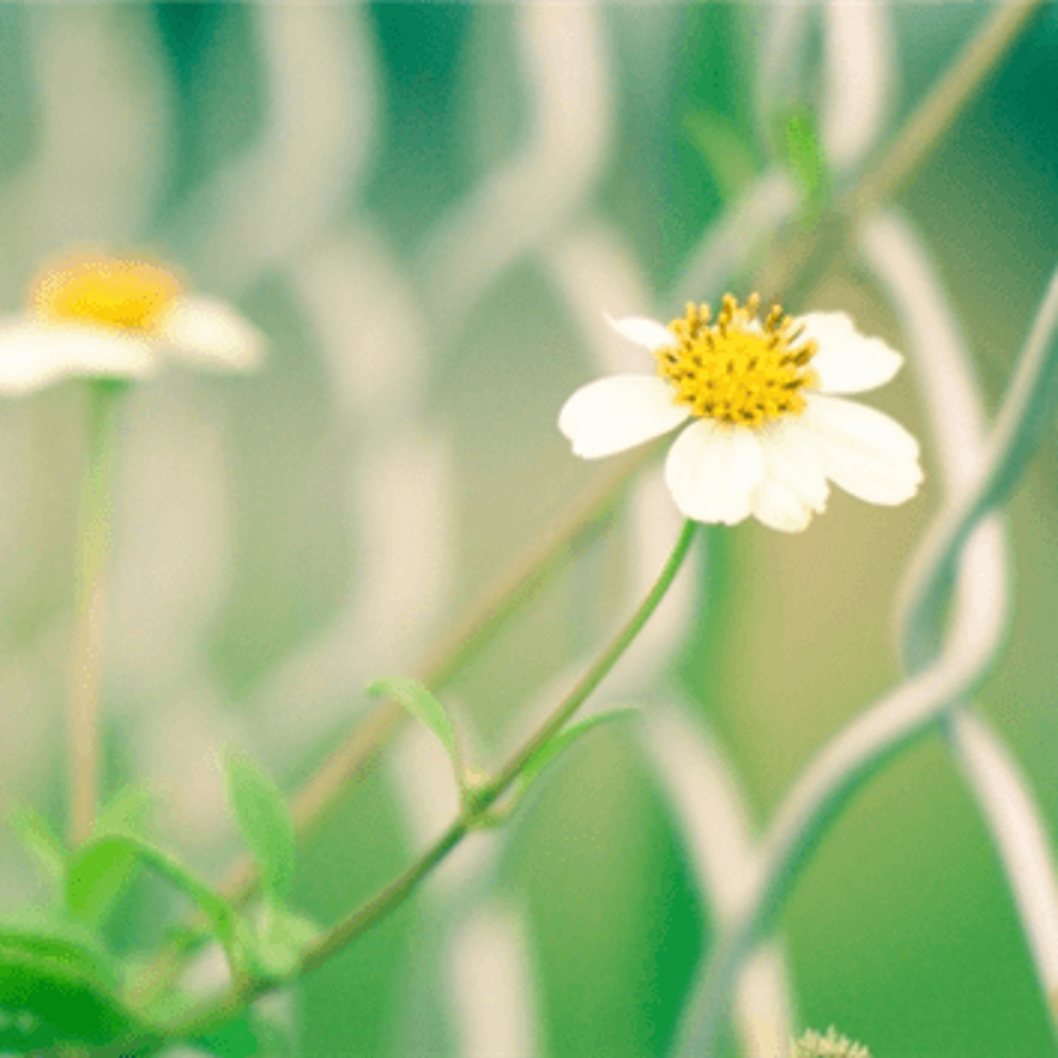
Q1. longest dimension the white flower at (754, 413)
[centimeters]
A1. Roughly 2.8 centimeters.

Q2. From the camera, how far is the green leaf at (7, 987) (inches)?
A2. Roughly 6.4 inches from the viewpoint.

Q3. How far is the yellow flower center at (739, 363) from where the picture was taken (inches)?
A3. It's roughly 5.8 inches from the lens.

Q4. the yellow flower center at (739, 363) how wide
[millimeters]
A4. I'd say 13 millimeters.

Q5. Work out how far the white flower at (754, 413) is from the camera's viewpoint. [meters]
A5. 0.146 meters from the camera.

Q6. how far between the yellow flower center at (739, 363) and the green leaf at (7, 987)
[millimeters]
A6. 87 millimeters

